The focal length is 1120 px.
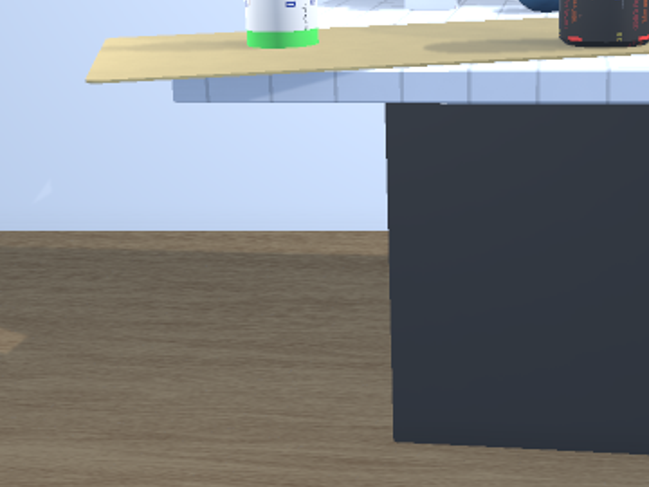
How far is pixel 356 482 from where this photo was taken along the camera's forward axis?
7.068ft

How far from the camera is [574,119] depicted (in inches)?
80.13

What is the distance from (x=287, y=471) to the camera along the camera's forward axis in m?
2.21

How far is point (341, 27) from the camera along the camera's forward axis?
1.17 metres

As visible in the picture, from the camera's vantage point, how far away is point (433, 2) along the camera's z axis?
134.4cm

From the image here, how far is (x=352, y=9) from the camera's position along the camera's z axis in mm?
1379

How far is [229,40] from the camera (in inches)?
42.95

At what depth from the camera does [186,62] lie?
0.95 meters
